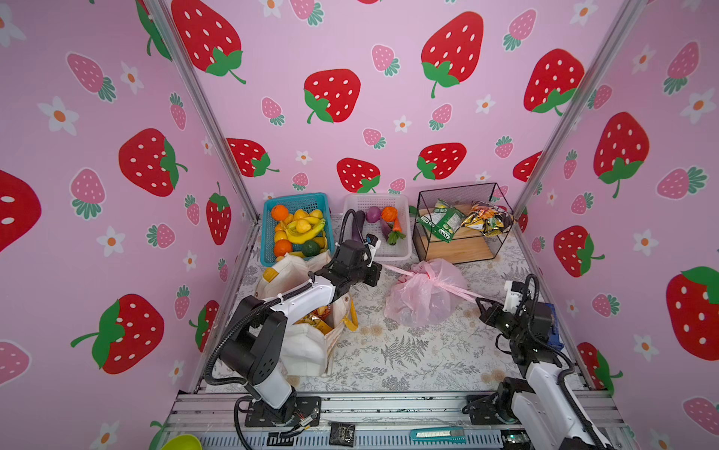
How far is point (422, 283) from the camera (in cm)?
83.7
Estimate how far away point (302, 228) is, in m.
1.087
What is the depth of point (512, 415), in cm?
69.2
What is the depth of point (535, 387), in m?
0.575
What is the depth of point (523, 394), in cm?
63.7
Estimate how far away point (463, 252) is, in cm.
109.8
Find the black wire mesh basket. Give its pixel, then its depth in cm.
(465, 224), 90.7 cm
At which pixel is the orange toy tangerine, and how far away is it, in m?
(279, 213), 1.142 m
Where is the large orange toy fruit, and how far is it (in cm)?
(282, 246), 106.2 cm
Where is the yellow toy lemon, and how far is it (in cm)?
(303, 226), 108.5 cm
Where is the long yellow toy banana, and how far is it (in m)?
(292, 231), 1.117 m
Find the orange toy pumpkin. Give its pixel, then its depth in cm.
(389, 213), 116.3 cm
